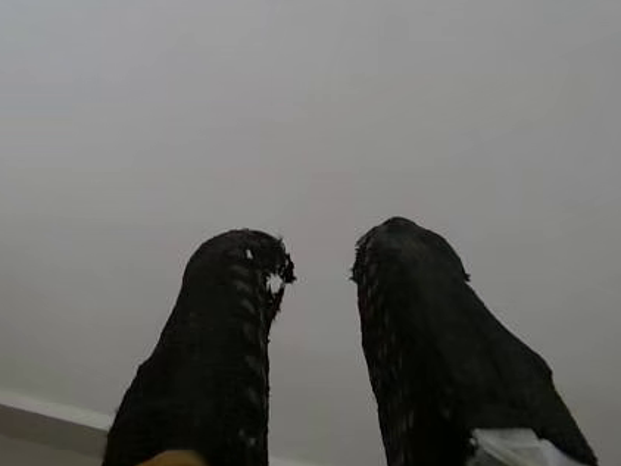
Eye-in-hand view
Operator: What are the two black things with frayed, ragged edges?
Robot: The gripper's two fingers
Operator: How far is the white wall at (230,62) from me, looking through this camera? (in centimeters) Roughly is fine.
Robot: 53 centimeters.
Operator: Measured from the camera, is point (283,128) farther than point (408,288)?
Robot: Yes.
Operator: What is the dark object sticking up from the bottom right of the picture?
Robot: A gripper finger
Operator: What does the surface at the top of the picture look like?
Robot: It is plain and smooth, with no clear pattern or markings.
Operator: From where the camera sits, does point (349,97) lie nearer than point (46,415)?
Robot: Yes.
